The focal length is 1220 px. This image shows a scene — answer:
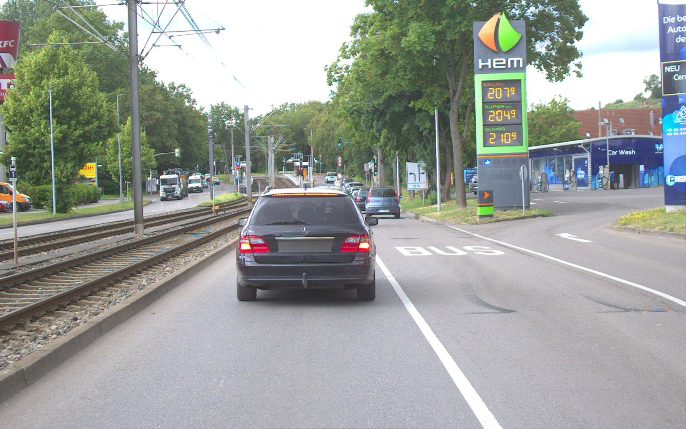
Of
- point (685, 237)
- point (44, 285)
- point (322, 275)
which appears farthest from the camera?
point (685, 237)

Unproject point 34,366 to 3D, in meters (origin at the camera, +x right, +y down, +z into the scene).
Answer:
(-2.38, 1.21, 9.54)

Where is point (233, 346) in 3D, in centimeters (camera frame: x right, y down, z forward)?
(-102, 129, 1166)

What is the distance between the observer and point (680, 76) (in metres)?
36.3

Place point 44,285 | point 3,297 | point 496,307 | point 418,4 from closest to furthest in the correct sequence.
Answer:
point 496,307
point 3,297
point 44,285
point 418,4

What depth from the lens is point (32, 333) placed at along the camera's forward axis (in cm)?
1236

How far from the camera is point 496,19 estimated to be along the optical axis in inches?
2007

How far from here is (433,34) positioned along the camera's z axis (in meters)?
49.7

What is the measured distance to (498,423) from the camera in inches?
314

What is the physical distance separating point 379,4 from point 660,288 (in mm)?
35040

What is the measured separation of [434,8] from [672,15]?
16.5 meters

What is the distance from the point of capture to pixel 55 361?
388 inches

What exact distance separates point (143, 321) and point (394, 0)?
38812 mm

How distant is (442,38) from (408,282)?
31430 millimetres

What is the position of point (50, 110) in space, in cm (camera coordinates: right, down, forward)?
(-1890, -645, 7979)

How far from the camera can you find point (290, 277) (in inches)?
567

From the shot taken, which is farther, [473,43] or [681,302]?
[473,43]

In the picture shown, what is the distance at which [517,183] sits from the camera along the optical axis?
48.5 m

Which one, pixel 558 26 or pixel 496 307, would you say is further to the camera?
pixel 558 26

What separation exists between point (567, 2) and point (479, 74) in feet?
16.5

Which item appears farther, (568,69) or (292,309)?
(568,69)

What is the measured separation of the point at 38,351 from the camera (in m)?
10.6

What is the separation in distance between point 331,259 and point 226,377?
15.5 feet
